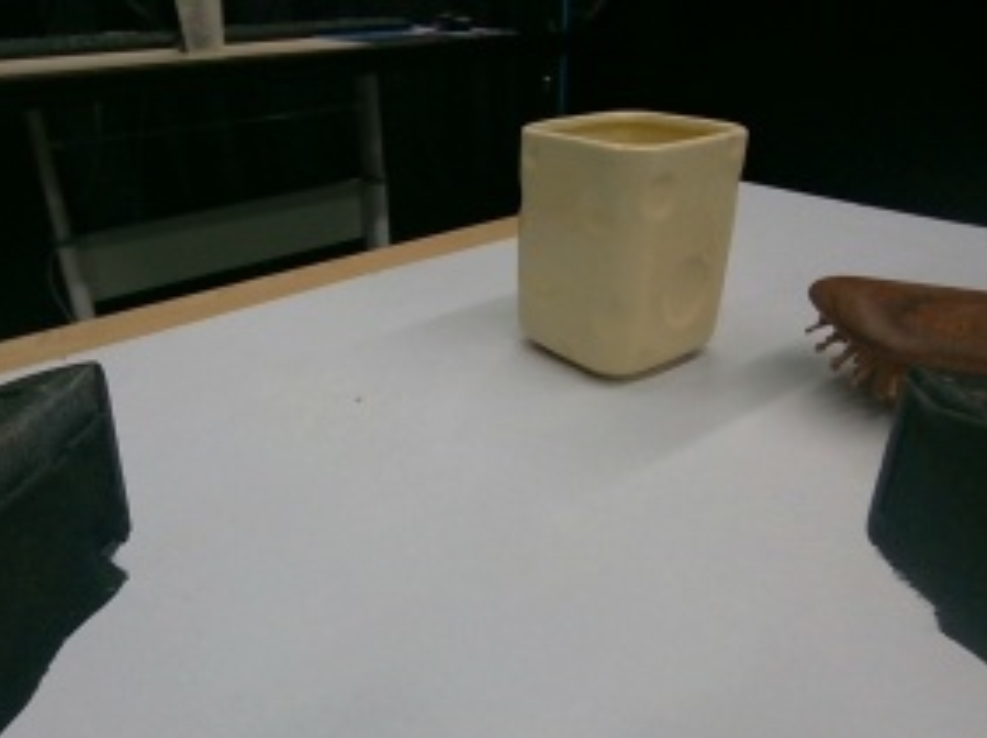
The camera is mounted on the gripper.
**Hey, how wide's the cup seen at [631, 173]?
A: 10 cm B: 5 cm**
A

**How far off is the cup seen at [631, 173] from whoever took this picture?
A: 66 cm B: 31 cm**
B

